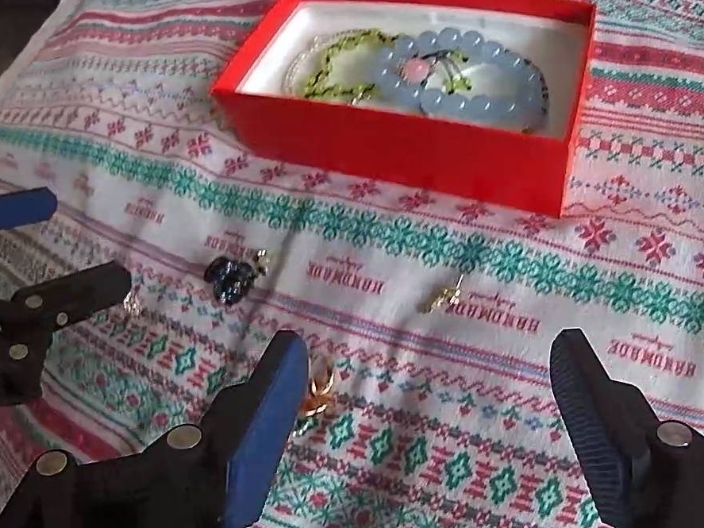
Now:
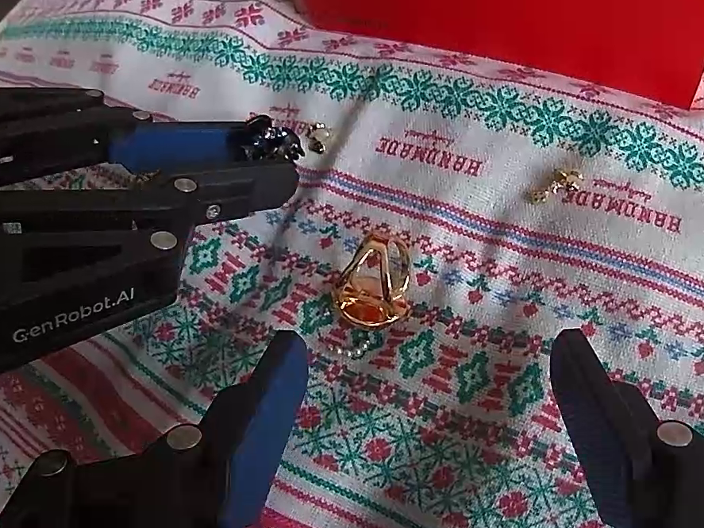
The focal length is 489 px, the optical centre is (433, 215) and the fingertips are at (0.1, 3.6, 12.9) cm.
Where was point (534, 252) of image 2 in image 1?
[425, 352]
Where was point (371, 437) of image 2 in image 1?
[313, 491]
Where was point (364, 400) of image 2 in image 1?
[306, 466]
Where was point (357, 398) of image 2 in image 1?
[301, 464]
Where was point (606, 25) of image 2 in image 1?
[477, 164]
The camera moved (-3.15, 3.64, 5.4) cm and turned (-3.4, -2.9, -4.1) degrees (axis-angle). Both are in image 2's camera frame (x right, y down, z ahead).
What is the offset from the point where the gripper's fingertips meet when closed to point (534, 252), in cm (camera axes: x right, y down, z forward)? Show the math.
Same point in image 1: (425, 352)
Lens distortion: small
Without the rotation = (425, 352) rotated by (3.4, 2.9, 4.1) degrees = (441, 321)
Shift in x = 441 - 534 = -93 px
Pixels from centre = 441 - 433 = 8 px
Depth = (focal length · move right - pixels from centre · move ahead) / shift = (489 · (-3.15) - 8 · 5.4) / (-93) = (-1540.35 - 43.2) / (-93) = -1583.55 / (-93) = 17.0 cm
Right of the camera = (x - centre x) · depth / focal length = (534 - 433) · 17.0 / 489 = 3.5 cm
Down from the camera = (y - centre y) · depth / focal length = (252 - 215) · 17.0 / 489 = 1.3 cm
From the fingertips = (right, down, depth) - fingertips = (3.5, 1.3, 17.0) - (0.1, 3.6, 12.9) = (3.4, -2.3, 4.1) cm
Would closing now pinch that exact spot? no
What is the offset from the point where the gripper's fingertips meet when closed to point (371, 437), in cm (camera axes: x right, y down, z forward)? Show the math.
Same point in image 1: (313, 491)
Lens distortion: too large to triangulate
Depth by eye ≈ 13.7 cm
Right of the camera ≈ -1.9 cm
Down from the camera ≈ 6.7 cm
From the fingertips = (right, down, depth) - fingertips = (-1.9, 6.7, 13.7) - (0.1, 3.6, 12.9) = (-2.0, 3.1, 0.8) cm
Would closing now pinch that exact spot? no
